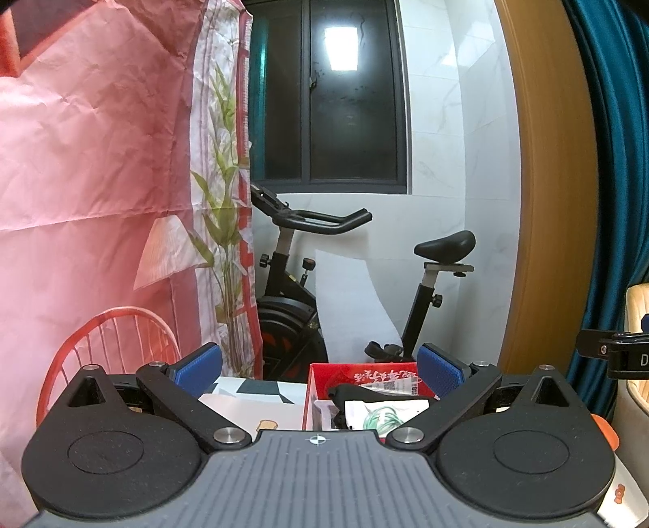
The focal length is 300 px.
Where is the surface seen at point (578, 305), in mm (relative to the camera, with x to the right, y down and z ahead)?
(895, 106, 755)

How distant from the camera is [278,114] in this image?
1.487m

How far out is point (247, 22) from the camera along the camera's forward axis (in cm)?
80.6

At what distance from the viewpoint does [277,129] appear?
1507mm

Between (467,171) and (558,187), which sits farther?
(467,171)

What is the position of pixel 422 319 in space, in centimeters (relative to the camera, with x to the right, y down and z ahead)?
(41.1, 17.9, 115.5)

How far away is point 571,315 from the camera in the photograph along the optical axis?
0.767 metres

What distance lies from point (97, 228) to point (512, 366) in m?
1.148

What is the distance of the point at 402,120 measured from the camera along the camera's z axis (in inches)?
53.36

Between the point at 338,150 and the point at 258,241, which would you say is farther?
the point at 338,150

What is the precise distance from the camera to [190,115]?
583 mm

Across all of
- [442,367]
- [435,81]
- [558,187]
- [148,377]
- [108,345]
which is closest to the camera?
[148,377]

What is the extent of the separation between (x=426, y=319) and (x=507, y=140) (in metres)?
0.942

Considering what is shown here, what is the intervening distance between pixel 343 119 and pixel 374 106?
0.586ft

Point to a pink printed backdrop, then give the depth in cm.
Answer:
(101,183), 35.3 cm

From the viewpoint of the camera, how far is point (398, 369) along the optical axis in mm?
611

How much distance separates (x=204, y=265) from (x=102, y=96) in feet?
1.593

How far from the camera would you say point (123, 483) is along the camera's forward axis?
3.8cm
